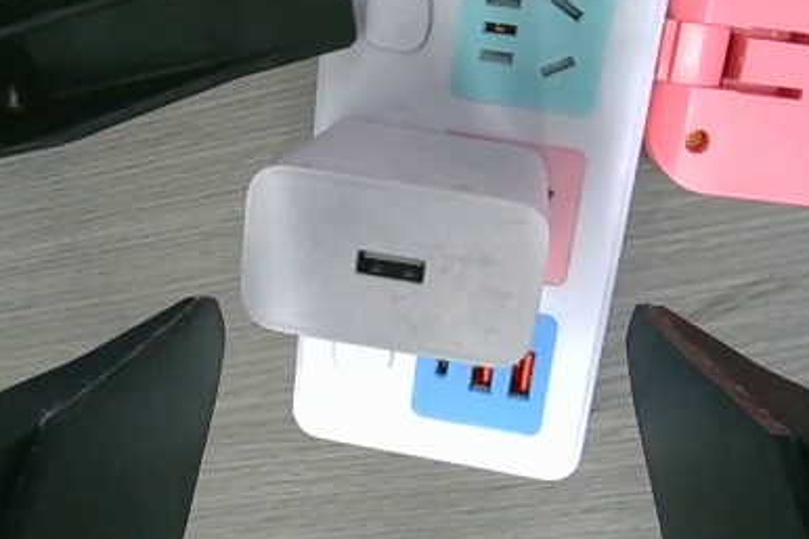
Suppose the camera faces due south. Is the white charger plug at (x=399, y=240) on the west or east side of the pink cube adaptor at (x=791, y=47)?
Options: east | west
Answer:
east
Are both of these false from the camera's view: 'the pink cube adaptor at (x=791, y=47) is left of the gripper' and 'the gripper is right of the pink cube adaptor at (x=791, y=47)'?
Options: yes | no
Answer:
yes
